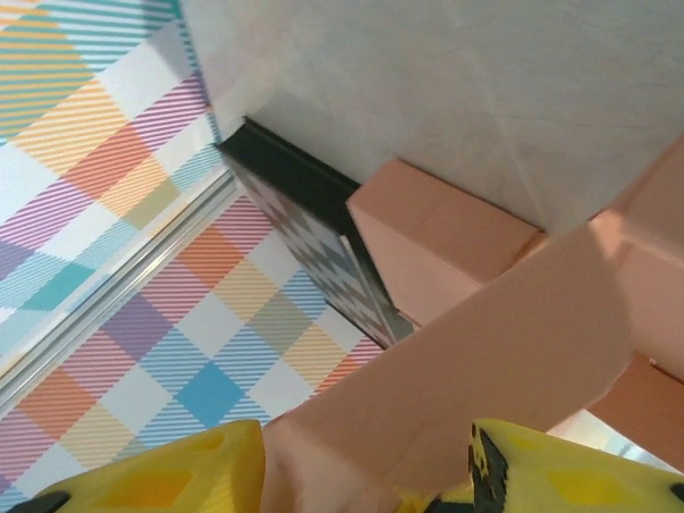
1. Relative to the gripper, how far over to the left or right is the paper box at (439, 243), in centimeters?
right by 4.0 cm
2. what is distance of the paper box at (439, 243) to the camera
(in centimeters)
23.1 cm
